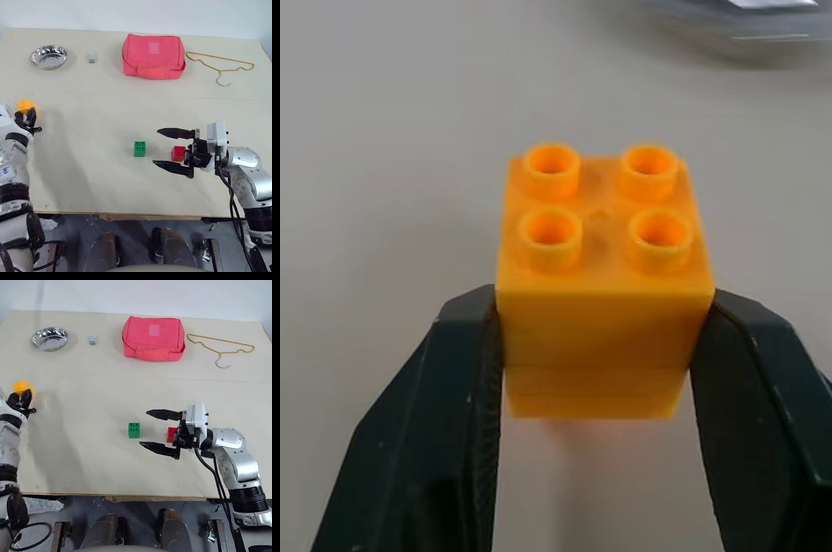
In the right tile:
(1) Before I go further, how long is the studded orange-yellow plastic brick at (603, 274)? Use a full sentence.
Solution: Tip to tip, the studded orange-yellow plastic brick at (603, 274) measures about 0.048m.
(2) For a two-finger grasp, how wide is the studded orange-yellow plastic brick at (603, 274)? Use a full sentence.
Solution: A gripper closing on the studded orange-yellow plastic brick at (603, 274) needs an opening of about 0.031m.
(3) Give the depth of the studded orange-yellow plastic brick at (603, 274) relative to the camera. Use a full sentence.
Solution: The camera is separated from the studded orange-yellow plastic brick at (603, 274) by 0.086m.
